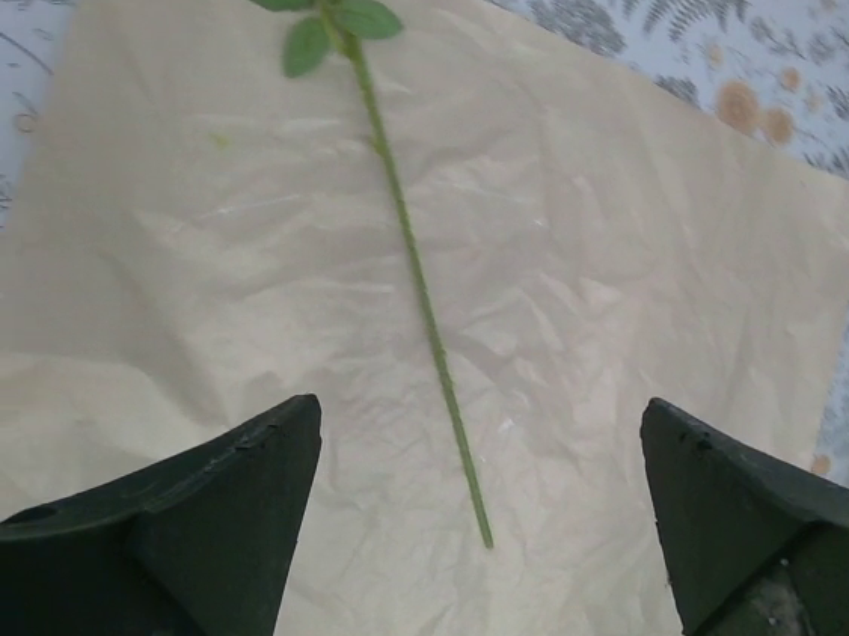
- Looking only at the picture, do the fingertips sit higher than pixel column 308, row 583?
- yes
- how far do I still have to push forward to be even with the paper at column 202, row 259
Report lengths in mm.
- 139 mm
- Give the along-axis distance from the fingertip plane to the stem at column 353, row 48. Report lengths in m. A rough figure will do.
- 0.23 m
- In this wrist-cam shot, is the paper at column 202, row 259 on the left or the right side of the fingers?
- left
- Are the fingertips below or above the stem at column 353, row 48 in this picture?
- below
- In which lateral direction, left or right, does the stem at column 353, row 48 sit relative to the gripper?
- left
